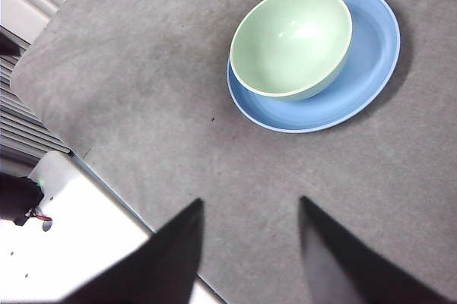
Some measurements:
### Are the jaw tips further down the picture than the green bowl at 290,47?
Yes.

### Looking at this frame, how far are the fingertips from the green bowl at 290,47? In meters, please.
0.339 meters.

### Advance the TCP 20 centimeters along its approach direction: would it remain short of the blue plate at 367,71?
Yes.

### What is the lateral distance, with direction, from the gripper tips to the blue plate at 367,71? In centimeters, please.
12.9 centimeters to the right.

